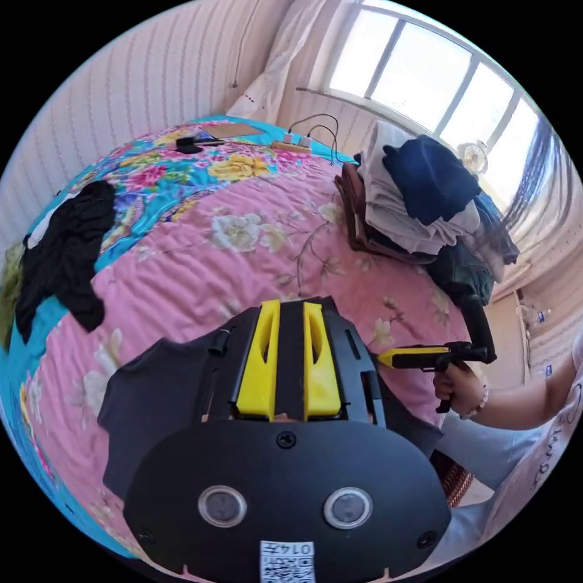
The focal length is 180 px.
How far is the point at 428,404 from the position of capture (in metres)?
0.262

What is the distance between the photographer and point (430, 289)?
42.9 cm

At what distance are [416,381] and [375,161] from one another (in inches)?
17.88

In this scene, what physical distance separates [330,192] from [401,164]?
0.299 meters

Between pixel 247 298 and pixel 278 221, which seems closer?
pixel 247 298

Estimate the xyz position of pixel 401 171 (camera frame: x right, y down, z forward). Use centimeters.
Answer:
(20.5, -23.0, 25.1)

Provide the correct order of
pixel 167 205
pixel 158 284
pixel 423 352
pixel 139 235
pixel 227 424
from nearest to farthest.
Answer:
1. pixel 227 424
2. pixel 423 352
3. pixel 158 284
4. pixel 139 235
5. pixel 167 205

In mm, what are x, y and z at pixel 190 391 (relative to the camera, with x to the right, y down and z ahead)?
(-152, 147, 211)

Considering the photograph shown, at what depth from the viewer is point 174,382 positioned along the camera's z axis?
21.0 centimetres

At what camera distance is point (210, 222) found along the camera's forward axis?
350mm

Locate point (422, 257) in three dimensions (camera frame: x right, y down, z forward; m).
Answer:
(0.372, -0.102, 0.417)

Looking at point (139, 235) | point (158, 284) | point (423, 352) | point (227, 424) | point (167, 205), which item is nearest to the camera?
point (227, 424)

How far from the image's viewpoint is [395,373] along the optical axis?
0.936 ft

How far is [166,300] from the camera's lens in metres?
0.258

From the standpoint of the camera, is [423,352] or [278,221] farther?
[278,221]

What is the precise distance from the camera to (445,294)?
438 millimetres

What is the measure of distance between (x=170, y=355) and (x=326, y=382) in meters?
0.257

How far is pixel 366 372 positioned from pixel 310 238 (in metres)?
0.357

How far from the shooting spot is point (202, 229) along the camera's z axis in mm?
337

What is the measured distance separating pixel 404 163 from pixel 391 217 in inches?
5.12

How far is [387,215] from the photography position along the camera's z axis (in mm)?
348

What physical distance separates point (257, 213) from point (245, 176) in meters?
0.231
